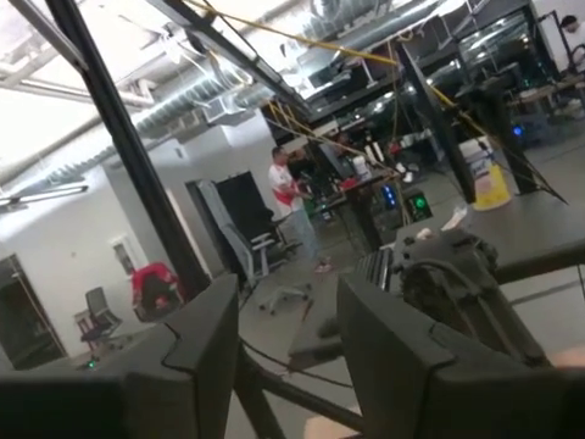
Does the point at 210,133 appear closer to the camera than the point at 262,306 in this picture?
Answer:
no
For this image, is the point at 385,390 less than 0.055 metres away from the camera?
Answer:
no
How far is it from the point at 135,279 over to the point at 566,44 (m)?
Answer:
~6.15 metres
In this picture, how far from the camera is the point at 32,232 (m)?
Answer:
~5.00 metres
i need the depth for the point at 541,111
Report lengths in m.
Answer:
~5.63 metres
